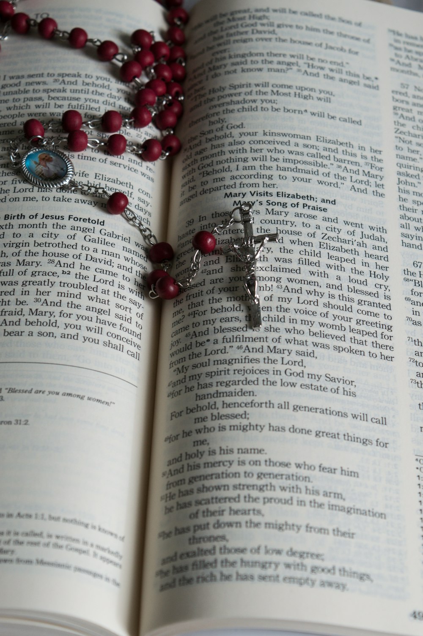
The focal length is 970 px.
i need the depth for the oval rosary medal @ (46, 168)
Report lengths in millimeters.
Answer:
294 mm
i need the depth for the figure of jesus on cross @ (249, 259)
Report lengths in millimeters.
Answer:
277 mm
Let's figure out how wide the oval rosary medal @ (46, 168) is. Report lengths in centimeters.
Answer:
1.2 cm
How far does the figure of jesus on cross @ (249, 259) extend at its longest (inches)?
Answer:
1.4 in
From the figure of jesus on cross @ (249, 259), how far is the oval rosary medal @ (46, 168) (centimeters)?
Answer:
6.9 cm
